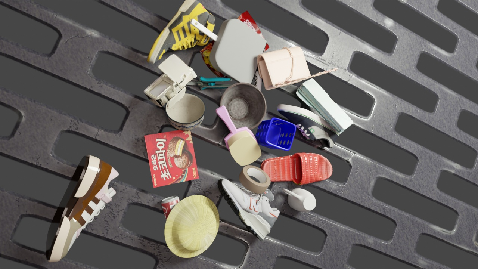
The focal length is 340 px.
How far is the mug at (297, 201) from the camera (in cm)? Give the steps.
Opposite edges: (287, 200), (316, 200)
Real size across the line of sight ≈ 9.1 cm
Size in pixels = 316 − 287 = 29 px
Distance = focal length × real size ÷ size in pixels = 340 × 9.1 ÷ 29 = 106.7 cm
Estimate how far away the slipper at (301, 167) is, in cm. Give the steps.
Opposite edges: (266, 173), (331, 164)
Real size across the line of sight ≈ 21.3 cm
Size in pixels = √((331 − 266)² + (173 − 164)²) = 66 px
Distance = focal length × real size ÷ size in pixels = 340 × 21.3 ÷ 66 = 109.7 cm
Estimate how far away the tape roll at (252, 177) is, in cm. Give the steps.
Opposite edges: (240, 171), (268, 186)
Real size across the line of sight ≈ 9.6 cm
Size in pixels = √((268 − 240)² + (186 − 171)²) = 32 px
Distance = focal length × real size ÷ size in pixels = 340 × 9.6 ÷ 32 = 102.0 cm
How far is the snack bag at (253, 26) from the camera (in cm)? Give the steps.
Opposite edges: (206, 64), (259, 27)
Real size across the line of sight ≈ 20.1 cm
Size in pixels = √((259 − 206)² + (64 − 27)²) = 65 px
Distance = focal length × real size ÷ size in pixels = 340 × 20.1 ÷ 65 = 105.1 cm
